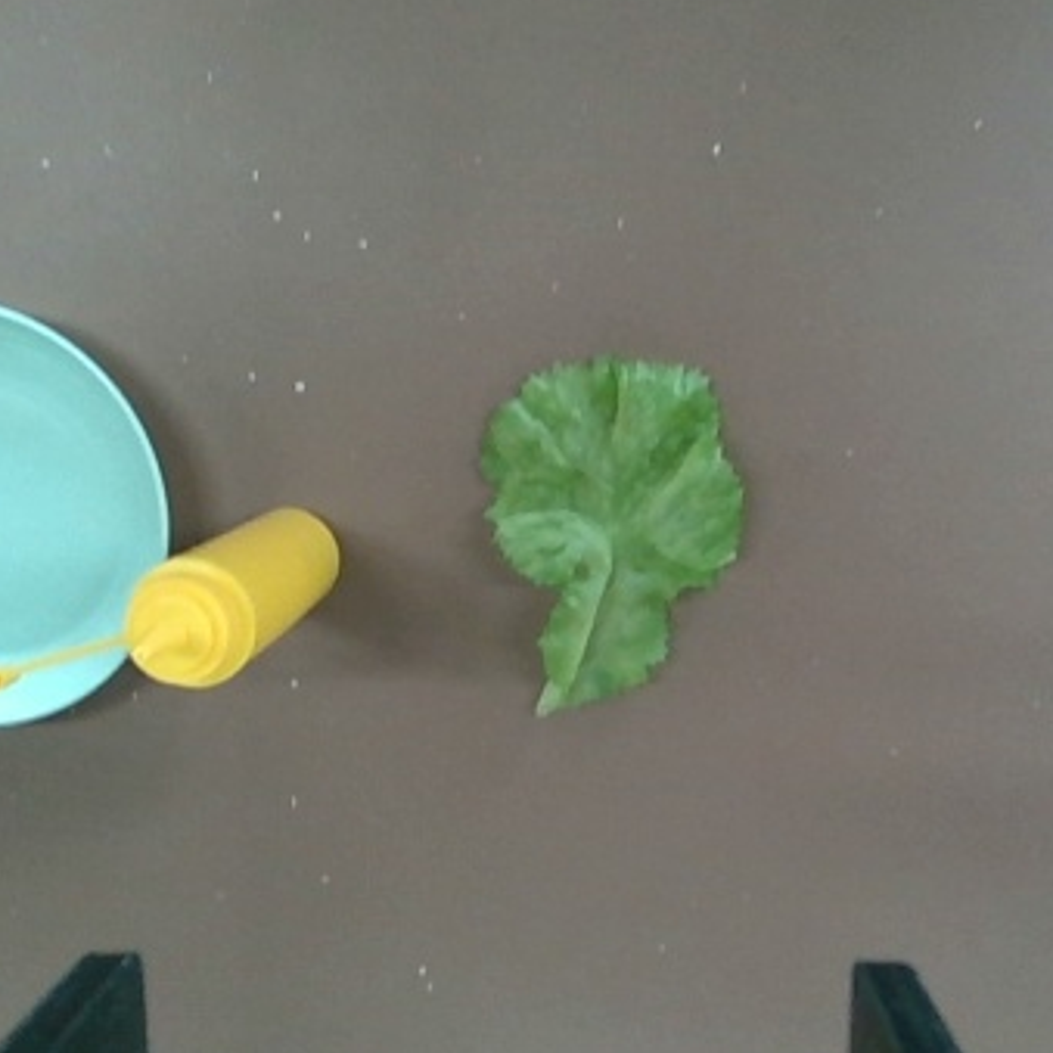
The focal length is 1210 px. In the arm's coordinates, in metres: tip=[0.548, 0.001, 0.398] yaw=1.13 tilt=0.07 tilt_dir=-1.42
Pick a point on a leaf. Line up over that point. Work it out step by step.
Leaf: at (619, 498)
Where the gripper would land: (607, 550)
Error right in the image ≈ 0.005 m
Error up in the image ≈ 0.024 m
Image right, in the arm's axes = (cos(yaw), sin(yaw)) = (cos(1.13), sin(1.13)) = (0.427, 0.904)
Image up, in the arm's axes = (-sin(yaw), cos(yaw)) = (-0.904, 0.427)
Move = error right × image right + error up × image up = 0.005 × (0.427, 0.904) + 0.024 × (-0.904, 0.427) = (-0.020, 0.015) m
Target = tip + move = (0.548, 0.001) + (-0.020, 0.015) = (0.528, 0.016) m
Distance to move = √((-0.020)² + 0.015²) = 0.025 m
Lined up before moving (within 0.02 m)? 0.025 ≥ 0.02, so no
